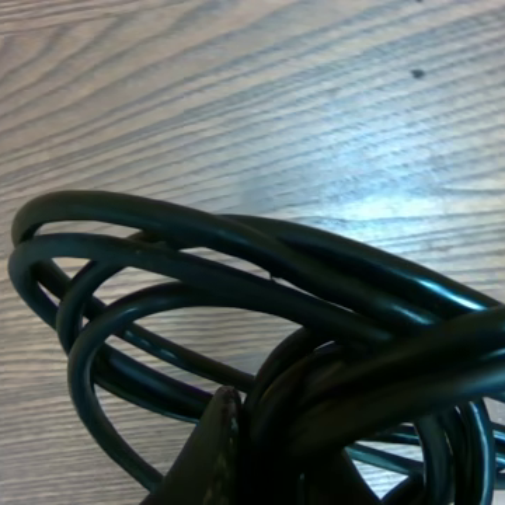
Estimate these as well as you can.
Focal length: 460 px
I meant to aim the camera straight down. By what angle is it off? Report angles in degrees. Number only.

6

